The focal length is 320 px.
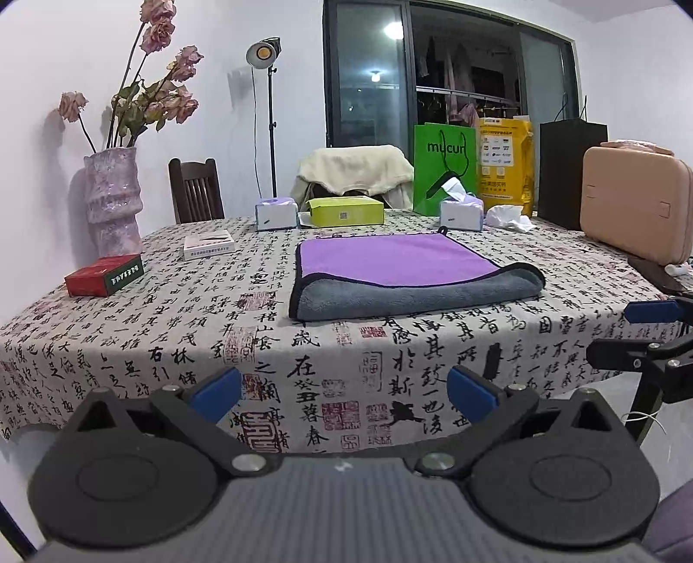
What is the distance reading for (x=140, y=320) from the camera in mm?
318

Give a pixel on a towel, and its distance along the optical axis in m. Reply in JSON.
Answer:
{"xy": [402, 272], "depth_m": 0.427}

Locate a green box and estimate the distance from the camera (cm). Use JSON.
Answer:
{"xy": [346, 210], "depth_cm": 74.5}

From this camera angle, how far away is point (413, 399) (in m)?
0.293

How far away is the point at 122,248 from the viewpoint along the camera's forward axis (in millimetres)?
562

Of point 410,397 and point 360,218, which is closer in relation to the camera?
point 410,397

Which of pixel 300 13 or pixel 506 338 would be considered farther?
pixel 300 13

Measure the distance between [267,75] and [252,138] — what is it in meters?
0.447

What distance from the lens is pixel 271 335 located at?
28.8cm

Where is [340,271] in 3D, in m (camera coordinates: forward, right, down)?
(0.434, -0.005, -0.023)

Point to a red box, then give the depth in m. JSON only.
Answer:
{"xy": [103, 275], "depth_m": 0.376}

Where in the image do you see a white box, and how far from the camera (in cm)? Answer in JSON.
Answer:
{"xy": [208, 244], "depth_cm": 55.0}

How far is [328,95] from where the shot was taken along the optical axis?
2054 mm

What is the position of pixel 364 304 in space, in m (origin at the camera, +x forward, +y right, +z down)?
(0.312, 0.019, 0.015)

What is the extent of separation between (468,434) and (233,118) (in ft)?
7.095

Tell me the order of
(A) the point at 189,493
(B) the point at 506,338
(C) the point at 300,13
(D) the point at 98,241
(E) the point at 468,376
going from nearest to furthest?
(A) the point at 189,493 < (E) the point at 468,376 < (B) the point at 506,338 < (D) the point at 98,241 < (C) the point at 300,13

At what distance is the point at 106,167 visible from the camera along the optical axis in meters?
0.486

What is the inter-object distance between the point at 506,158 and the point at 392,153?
3.040ft

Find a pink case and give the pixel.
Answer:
(637, 203)

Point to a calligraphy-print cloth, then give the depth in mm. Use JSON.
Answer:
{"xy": [182, 312], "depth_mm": 338}

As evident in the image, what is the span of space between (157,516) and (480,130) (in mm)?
1047

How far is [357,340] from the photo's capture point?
277 mm

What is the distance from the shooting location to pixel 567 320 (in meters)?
0.289
